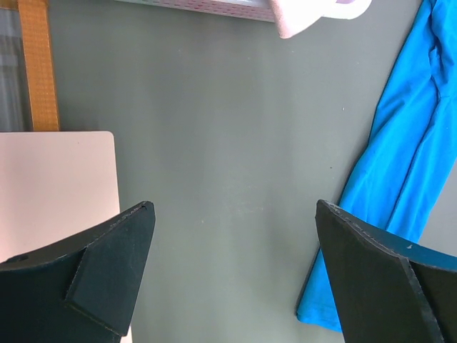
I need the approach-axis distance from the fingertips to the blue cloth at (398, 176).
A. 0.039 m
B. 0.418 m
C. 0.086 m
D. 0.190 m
D
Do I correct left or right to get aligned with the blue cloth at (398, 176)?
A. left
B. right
B
